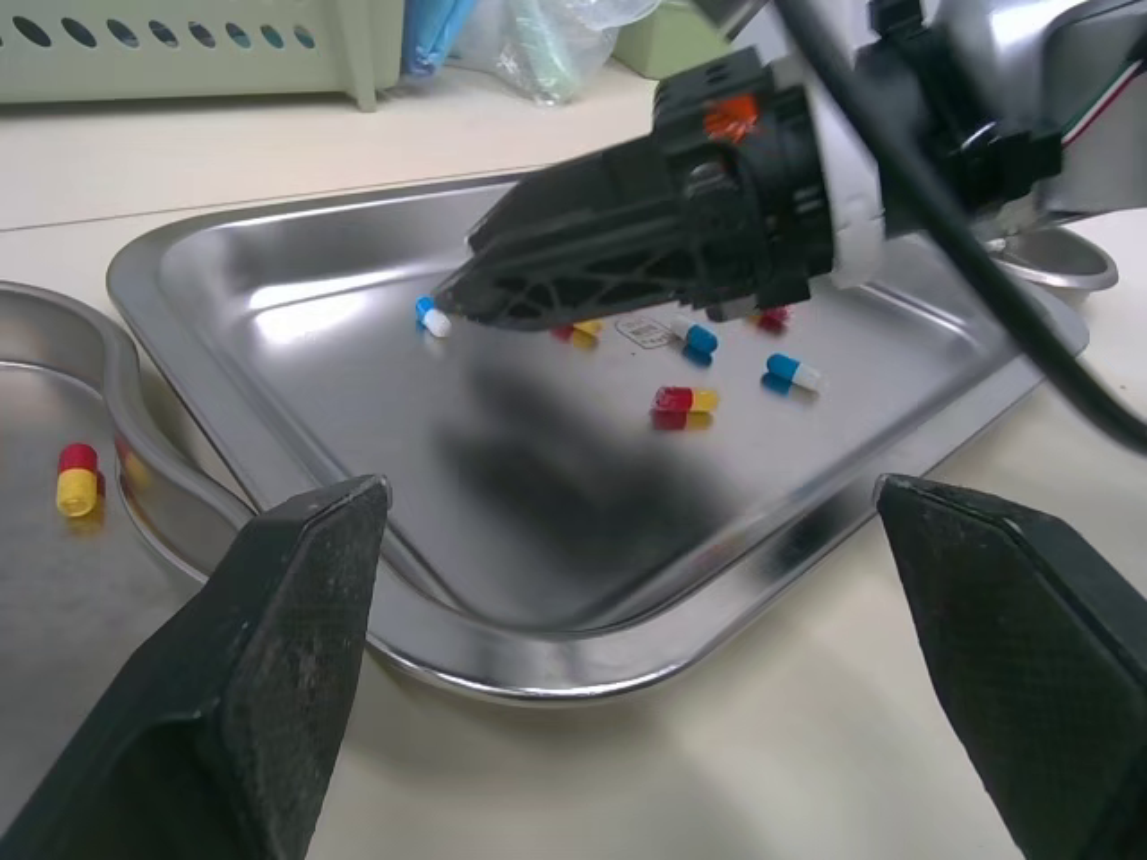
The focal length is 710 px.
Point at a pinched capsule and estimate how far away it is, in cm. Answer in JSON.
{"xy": [671, 398], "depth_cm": 21.3}
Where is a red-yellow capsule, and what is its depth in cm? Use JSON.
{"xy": [77, 475], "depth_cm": 14.7}
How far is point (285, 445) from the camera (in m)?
0.15
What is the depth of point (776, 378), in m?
0.24
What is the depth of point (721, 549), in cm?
16.8
